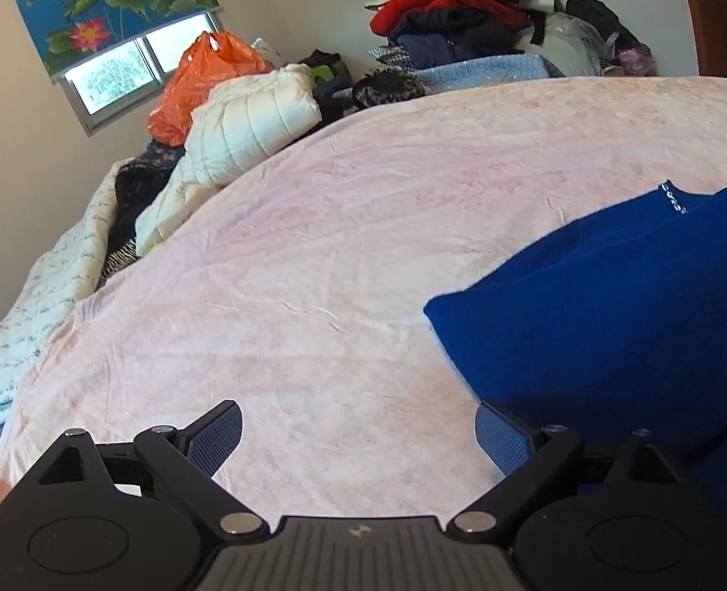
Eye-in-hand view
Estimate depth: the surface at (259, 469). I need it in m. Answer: 0.20
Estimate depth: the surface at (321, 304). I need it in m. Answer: 0.29
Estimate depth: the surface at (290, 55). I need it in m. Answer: 2.51
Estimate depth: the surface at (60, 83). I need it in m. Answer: 1.36
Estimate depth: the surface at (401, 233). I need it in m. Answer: 0.33
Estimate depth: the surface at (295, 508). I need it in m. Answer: 0.18
